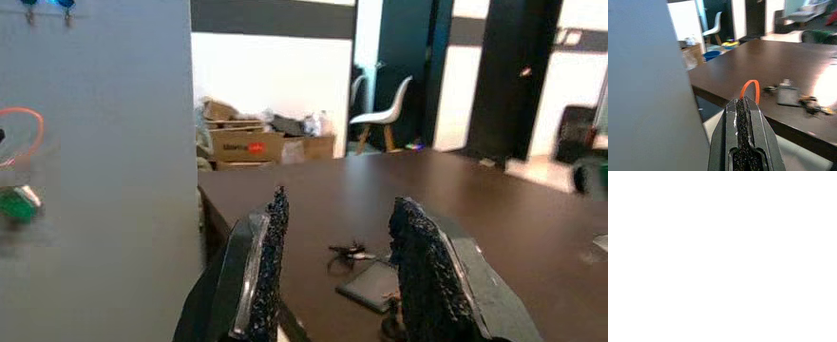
Input: Looking at this photo, would you say pixel (813, 116) is nearer to the camera than pixel (728, 138)?
Output: No
Input: which one is more distant pixel (805, 107) or pixel (756, 156)
Output: Pixel (805, 107)
Input: How long would a straight line from pixel (805, 107) to pixel (801, 101) be? In mm, please. No need to be exact.
Output: Approximately 24 mm
Input: Please tell me the depth of pixel (733, 148) as seen from the camera. In mm, please. No need to be exact.
Output: Approximately 67 mm
